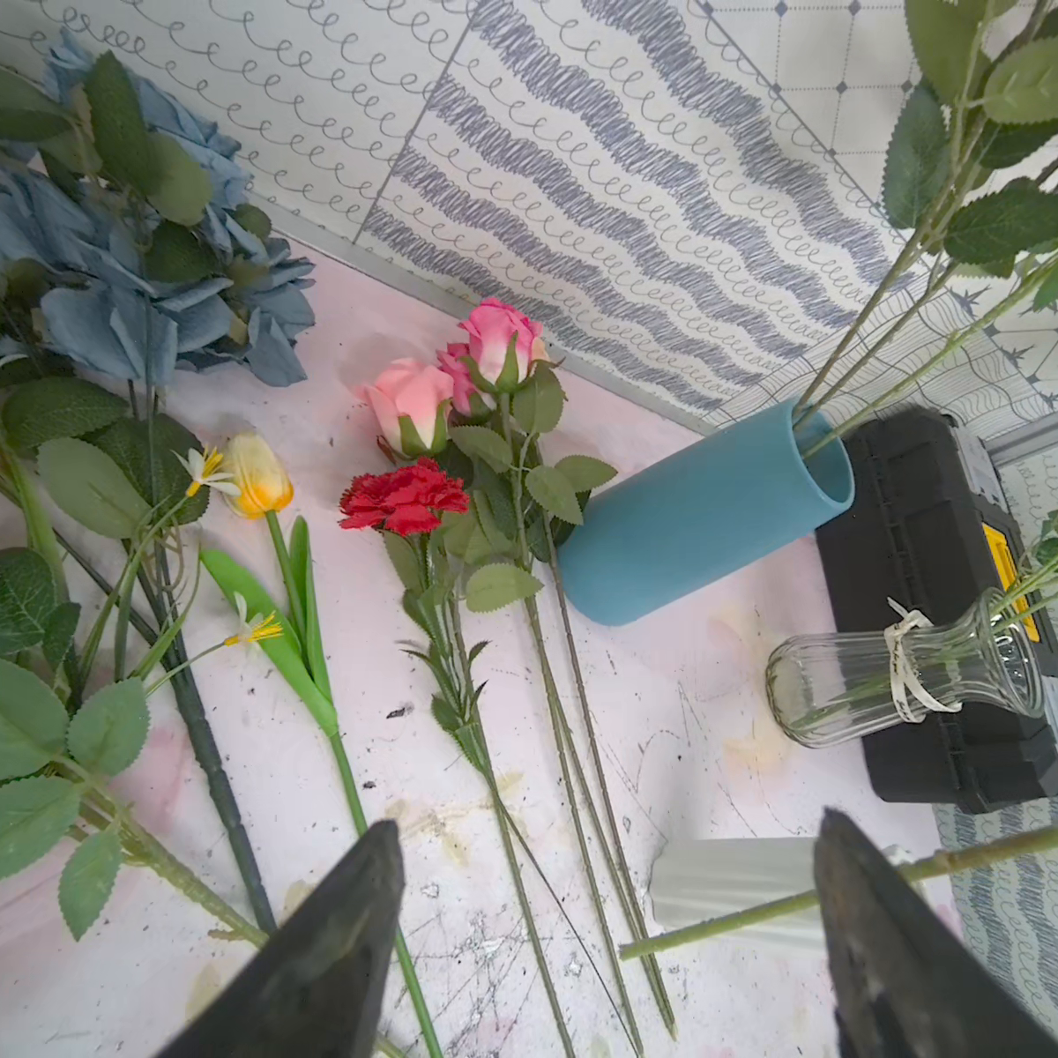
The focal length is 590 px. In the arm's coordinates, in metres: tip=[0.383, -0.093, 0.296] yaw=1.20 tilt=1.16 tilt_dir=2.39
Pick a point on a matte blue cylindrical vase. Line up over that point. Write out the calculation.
Matte blue cylindrical vase: at (719, 504)
Spot straight below the gripper: (227, 884)
Gap right in the picture ≈ 0.179 m
Gap up in the picture ≈ 0.188 m
Picture right, in the arm's axes = (cos(yaw), sin(yaw)) = (cos(1.20), sin(1.20)) = (0.362, 0.932)
Picture up, in the arm's axes = (-sin(yaw), cos(yaw)) = (-0.932, 0.362)
Move = gap right · picture right + gap up · picture up = 0.179 · (0.362, 0.932) + 0.188 · (-0.932, 0.362) = (-0.110, 0.235) m
Goal = tip + move = (0.383, -0.093) + (-0.110, 0.235) = (0.273, 0.142) m
Length of the move = √((-0.110)² + 0.235²) = 0.259 m
Lined up already (within 0.02 m)? 0.259 ≥ 0.02, so no
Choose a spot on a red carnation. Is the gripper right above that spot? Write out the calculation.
Red carnation: at (402, 497)
Spot straight below the gripper: (227, 884)
Gap right in the picture ≈ 0.022 m
Gap up in the picture ≈ 0.176 m
Picture right, in the arm's axes = (cos(yaw), sin(yaw)) = (cos(1.20), sin(1.20)) = (0.362, 0.932)
Picture up, in the arm's axes = (-sin(yaw), cos(yaw)) = (-0.932, 0.362)
Move = gap right · picture right + gap up · picture up = 0.022 · (0.362, 0.932) + 0.176 · (-0.932, 0.362) = (-0.156, 0.084) m
Goal = tip + move = (0.383, -0.093) + (-0.156, 0.084) = (0.227, -0.009) m
Length of the move = √((-0.156)² + 0.084²) = 0.177 m
Lined up (within 0.02 m)? 0.177 ≥ 0.02, so no
